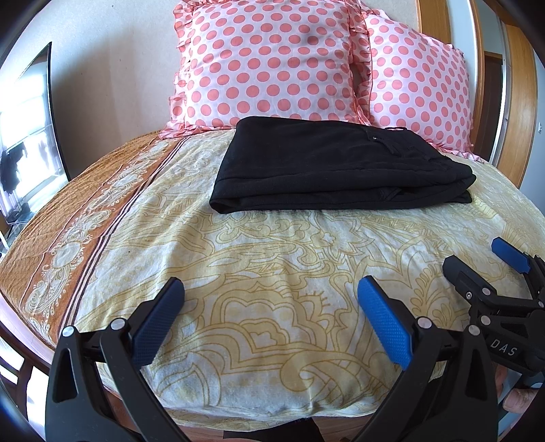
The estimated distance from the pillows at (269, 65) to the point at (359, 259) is 448 mm.
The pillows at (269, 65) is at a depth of 368 mm.
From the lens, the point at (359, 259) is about 131 mm away.
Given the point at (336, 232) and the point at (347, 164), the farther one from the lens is the point at (347, 164).
